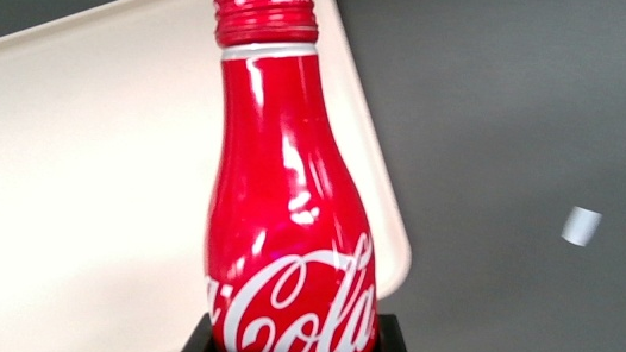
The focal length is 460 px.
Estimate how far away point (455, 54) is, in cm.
34.9
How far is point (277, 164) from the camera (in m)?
0.106
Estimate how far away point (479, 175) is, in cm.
35.8
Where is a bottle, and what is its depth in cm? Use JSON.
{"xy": [289, 244], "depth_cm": 10.4}
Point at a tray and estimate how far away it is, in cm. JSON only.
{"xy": [81, 119], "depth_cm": 33.6}
